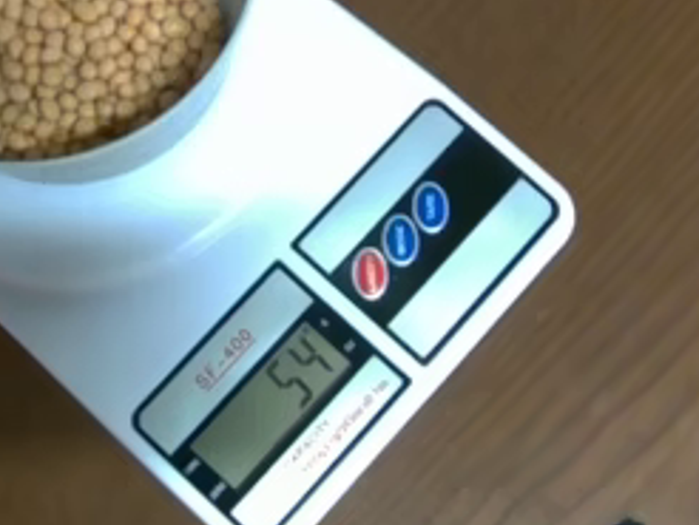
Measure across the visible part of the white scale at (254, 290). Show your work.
Real span: about 15.1 cm
Edge pixels: (45, 367), (359, 23)
Span in pixels = sqrt((359 - 45)^2 + (367 - 23)^2) = 466 px
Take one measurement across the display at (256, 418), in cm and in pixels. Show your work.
Real span: about 5.1 cm
Edge pixels: (210, 468), (328, 344)
Span in pixels = sqrt((328 - 210)^2 + (468 - 344)^2) = 171 px
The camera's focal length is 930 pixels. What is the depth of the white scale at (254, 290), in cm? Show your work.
Distance = focal length * real span / span in pixels = 930 * 15.1 / 466 = 30.1 cm
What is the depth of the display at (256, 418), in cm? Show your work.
Distance = focal length * real span / span in pixels = 930 * 5.1 / 171 = 27.7 cm
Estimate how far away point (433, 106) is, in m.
0.297
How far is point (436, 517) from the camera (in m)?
0.284
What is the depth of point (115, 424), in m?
0.279
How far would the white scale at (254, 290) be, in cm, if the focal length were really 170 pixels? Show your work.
Distance = focal length * real span / span in pixels = 170 * 15.1 / 466 = 5.5 cm
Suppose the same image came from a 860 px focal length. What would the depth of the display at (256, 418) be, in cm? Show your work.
Distance = focal length * real span / span in pixels = 860 * 5.1 / 171 = 25.6 cm
